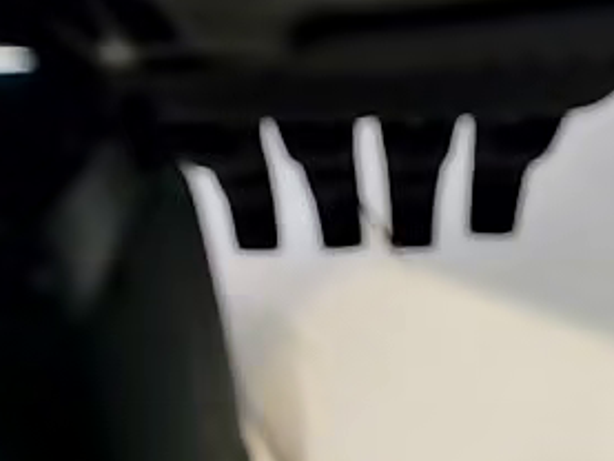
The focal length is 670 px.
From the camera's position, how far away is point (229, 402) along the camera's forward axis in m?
0.086

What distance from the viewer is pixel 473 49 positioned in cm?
6.3

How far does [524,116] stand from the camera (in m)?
0.083

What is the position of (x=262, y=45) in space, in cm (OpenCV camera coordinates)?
(-0.4, -1.7, 6.2)

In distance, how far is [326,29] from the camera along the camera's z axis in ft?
0.197

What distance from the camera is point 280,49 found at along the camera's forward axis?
0.062 m

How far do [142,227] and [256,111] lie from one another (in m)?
0.019

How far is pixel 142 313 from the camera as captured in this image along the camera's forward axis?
0.222ft

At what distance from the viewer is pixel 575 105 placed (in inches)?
3.13

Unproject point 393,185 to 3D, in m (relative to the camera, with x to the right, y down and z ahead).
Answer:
(0.015, -0.008, 0.117)

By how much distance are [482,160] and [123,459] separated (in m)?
0.076

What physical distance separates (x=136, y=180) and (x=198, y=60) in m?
0.013

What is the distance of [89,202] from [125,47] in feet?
0.047

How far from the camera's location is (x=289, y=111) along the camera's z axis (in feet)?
0.258

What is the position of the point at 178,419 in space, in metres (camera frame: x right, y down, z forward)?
(-0.013, 0.020, 0.073)

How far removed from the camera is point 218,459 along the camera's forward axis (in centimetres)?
8.2
